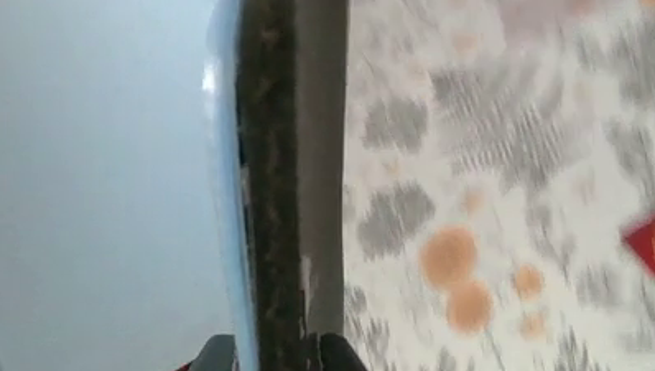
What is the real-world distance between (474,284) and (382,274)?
7.0 centimetres

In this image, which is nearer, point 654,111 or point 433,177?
point 654,111

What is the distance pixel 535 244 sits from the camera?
433 millimetres

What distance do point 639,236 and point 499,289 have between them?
83 millimetres

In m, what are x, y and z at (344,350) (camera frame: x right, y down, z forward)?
(0.002, 0.019, 0.087)

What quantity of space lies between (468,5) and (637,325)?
310 millimetres

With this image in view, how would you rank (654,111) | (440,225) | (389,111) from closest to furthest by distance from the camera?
(654,111)
(440,225)
(389,111)

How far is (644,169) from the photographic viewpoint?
1.372 feet

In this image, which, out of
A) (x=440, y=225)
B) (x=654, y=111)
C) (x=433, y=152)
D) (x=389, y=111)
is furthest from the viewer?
(x=389, y=111)

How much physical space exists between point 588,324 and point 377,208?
17.7cm

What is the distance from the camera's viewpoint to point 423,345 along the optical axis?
442mm

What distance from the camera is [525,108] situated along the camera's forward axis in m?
0.49

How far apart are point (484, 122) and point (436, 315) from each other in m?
0.15

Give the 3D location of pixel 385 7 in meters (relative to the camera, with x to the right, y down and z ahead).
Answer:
(0.054, -0.168, 0.660)

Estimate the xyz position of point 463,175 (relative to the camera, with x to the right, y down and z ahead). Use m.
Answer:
(0.092, -0.008, 0.495)

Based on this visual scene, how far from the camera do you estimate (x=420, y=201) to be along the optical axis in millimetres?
505

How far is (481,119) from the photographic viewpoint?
51.3 cm

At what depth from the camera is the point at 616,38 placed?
0.48m

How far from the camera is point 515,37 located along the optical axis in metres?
0.54

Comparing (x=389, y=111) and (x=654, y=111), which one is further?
(x=389, y=111)

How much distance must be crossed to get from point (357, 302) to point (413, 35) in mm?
248

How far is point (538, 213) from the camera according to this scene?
1.457 ft
